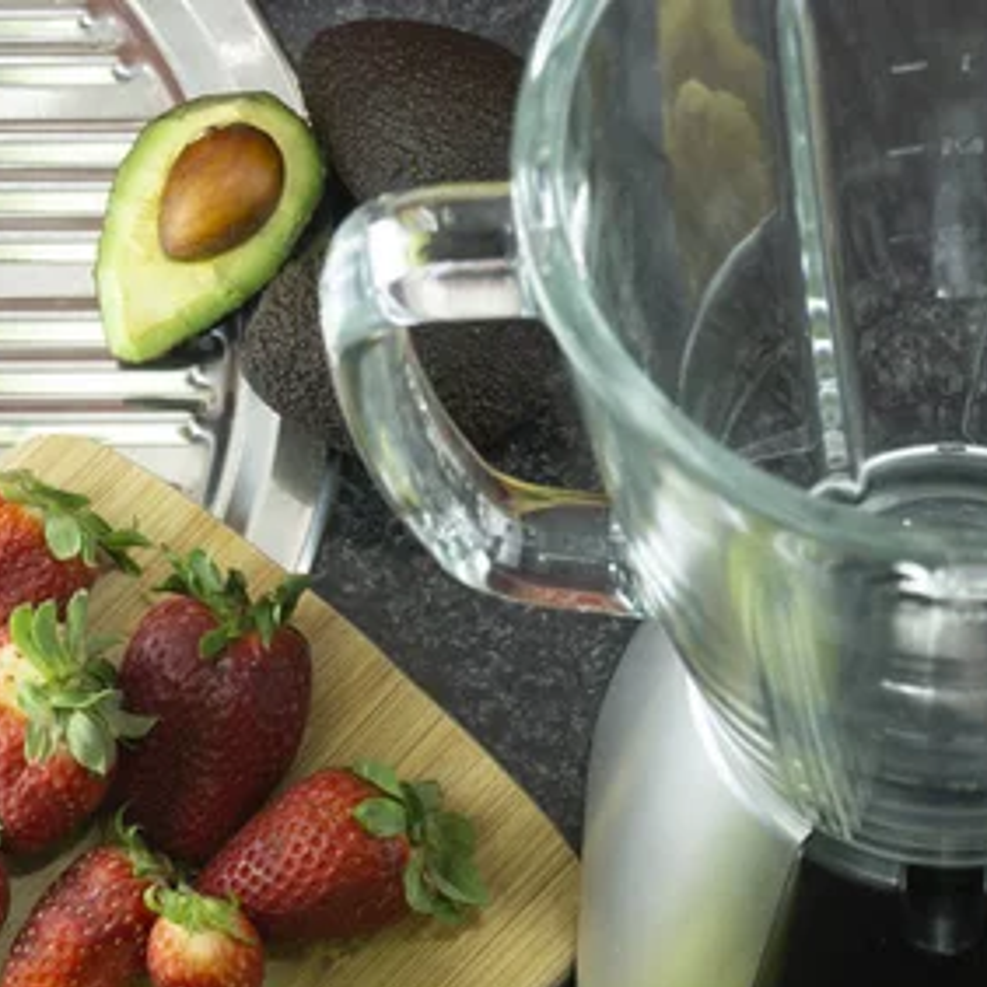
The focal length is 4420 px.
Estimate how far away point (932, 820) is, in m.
0.960
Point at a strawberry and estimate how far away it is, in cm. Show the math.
Pixel: (211, 705)
Endpoints: (187, 859), (236, 572)
Apparent span = sqrt((236 - 187)^2 + (859 - 572)^2) = 291 px
Real span: about 7.2 cm
Depth = focal length * real span / apparent span = 4420 * 7.2 / 291 = 109.4 cm
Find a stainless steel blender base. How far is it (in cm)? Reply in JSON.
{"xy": [733, 894], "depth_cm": 100.2}
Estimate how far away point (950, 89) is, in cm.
99.2
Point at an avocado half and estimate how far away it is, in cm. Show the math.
Pixel: (211, 281)
Endpoints: (110, 348), (281, 103)
Apparent span = sqrt((281 - 110)^2 + (348 - 103)^2) = 299 px
Real span: about 7.9 cm
Depth = focal length * real span / apparent span = 4420 * 7.9 / 299 = 116.8 cm
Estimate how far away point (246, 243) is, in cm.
116.4
